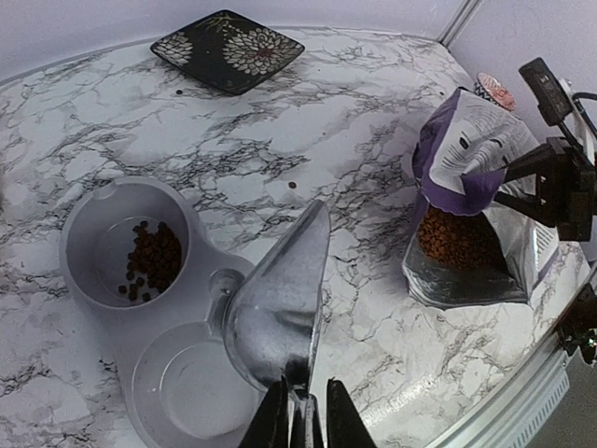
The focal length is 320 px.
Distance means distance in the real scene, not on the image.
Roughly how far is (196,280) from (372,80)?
46.8 cm

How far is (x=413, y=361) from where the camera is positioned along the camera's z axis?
1.067 feet

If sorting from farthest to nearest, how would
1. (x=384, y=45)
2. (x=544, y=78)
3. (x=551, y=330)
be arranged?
(x=384, y=45) → (x=551, y=330) → (x=544, y=78)

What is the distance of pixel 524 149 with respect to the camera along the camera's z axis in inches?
11.90

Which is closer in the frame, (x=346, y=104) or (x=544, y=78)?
(x=544, y=78)

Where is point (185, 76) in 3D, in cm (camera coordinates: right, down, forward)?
(-18.2, -23.4, 41.7)

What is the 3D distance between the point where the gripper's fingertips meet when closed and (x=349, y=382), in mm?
236

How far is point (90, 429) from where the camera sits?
0.694 feet

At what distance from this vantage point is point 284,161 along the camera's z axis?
393 millimetres

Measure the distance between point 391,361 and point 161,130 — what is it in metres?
0.397

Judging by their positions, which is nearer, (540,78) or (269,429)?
(269,429)

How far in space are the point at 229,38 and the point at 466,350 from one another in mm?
602

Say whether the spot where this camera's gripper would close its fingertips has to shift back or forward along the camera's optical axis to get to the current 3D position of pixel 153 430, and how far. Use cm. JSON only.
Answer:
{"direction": "forward", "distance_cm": 10.4}

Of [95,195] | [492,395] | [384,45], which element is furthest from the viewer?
[384,45]

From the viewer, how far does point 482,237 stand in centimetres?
34.0

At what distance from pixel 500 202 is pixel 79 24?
0.654 meters

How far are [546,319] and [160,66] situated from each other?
29.53 inches

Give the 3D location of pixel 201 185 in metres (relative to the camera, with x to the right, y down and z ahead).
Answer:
(-0.120, -0.052, 0.350)

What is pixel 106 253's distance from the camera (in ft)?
0.936

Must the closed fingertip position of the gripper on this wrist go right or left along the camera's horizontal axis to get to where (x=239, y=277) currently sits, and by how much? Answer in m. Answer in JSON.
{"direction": "left", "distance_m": 0.058}

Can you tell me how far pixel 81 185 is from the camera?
0.308 metres

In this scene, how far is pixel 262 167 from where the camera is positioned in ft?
1.250

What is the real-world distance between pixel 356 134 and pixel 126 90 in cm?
35.1

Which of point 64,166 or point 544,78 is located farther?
point 64,166

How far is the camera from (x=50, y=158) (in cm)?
30.8

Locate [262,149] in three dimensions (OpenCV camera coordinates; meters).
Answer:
(-0.054, -0.103, 0.392)

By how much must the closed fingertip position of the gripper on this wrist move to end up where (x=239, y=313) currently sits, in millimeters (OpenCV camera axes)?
(-24, -24, 15)
